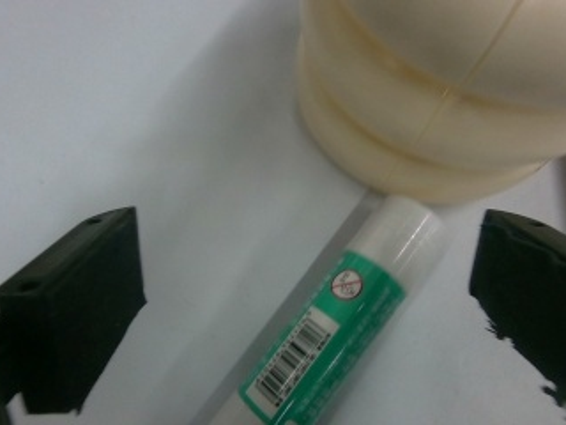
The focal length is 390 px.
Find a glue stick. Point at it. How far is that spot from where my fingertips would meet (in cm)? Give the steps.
Where the fingertips would meet: pixel (304, 220), depth ~ 11.2 cm
Glue stick: pixel (282, 395), depth ~ 11.0 cm
Ahead = object depth - fingertip depth = 11.0 - 11.2 = -0.2 cm
Right of the fingertips ~ -0.7 cm
Down from the fingertips ~ 5.0 cm
Distance = sqrt(ahead**2 + right**2 + down**2) = sqrt((-0.2)**2 + (-0.7)**2 + 5.0**2) = 5.1 cm
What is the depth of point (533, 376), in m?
0.133
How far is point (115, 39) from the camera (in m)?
0.173
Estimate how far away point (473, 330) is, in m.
0.138
